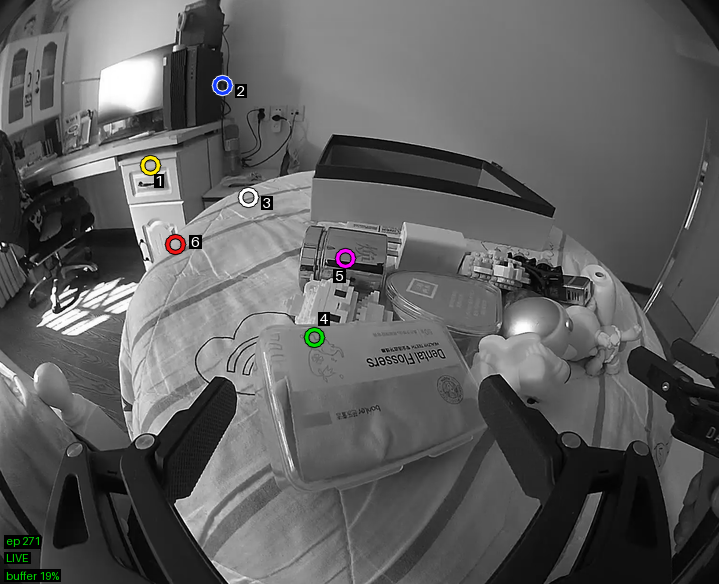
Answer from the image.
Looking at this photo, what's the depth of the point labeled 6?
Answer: 22.5 cm.
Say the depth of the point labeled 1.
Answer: 79.2 cm.
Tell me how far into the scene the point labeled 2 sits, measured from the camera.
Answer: 105.0 cm.
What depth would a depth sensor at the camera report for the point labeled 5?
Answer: 18.1 cm.
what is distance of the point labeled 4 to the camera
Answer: 10.5 cm.
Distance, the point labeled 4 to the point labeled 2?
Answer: 154.6 cm.
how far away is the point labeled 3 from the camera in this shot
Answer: 31.7 cm.
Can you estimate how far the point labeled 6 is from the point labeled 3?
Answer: 12.0 cm.
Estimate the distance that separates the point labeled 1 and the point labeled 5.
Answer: 106.6 cm.
